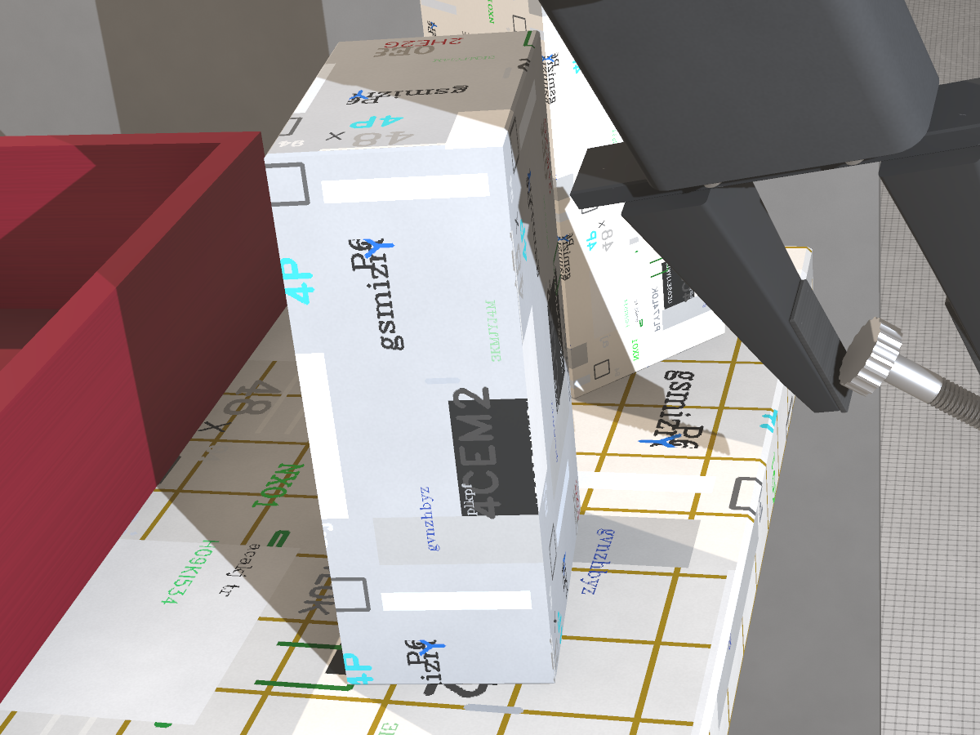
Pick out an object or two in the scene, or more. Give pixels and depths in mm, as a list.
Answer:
- box (433, 354): 467 mm

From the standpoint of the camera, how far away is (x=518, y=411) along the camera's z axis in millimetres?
471

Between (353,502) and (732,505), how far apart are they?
5.83 inches

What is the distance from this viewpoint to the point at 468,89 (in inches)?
18.82

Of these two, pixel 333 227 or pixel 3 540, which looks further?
pixel 3 540

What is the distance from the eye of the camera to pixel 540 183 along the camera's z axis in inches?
20.10

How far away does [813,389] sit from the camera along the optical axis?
0.467 metres

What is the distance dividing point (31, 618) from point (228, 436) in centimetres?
13.2

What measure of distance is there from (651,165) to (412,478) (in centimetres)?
11.8

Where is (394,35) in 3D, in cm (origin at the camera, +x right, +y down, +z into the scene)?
(-5.7, -19.9, 110.2)

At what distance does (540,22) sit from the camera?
1.963 ft

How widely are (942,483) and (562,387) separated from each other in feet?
5.250

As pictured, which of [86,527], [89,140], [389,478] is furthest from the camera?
[89,140]

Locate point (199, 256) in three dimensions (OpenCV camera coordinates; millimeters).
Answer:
(-105, -40, 667)

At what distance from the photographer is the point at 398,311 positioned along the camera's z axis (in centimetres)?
46.2

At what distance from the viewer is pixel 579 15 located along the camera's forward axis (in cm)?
38.3

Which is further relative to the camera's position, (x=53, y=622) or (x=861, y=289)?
(x=861, y=289)

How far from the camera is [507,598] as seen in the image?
498mm
